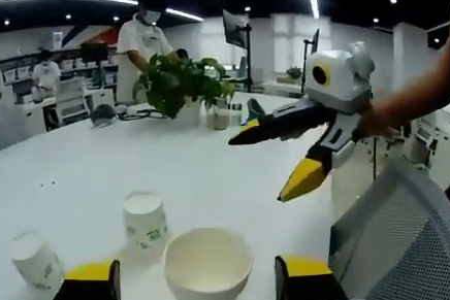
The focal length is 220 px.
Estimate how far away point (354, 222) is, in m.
0.28
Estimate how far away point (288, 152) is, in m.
0.63
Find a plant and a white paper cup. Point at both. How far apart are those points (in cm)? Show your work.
Plant: pixel (172, 84), depth ≈ 72.8 cm
White paper cup: pixel (209, 259), depth ≈ 17.2 cm
Gap across the image ≈ 35.6 cm
Depth gap = 72.8 - 17.2 = 55.6 cm
Straight-line distance = √(gap across the image² + depth gap²) = √(35.6² + 55.6²) = 66.0 cm
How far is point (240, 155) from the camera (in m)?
0.61
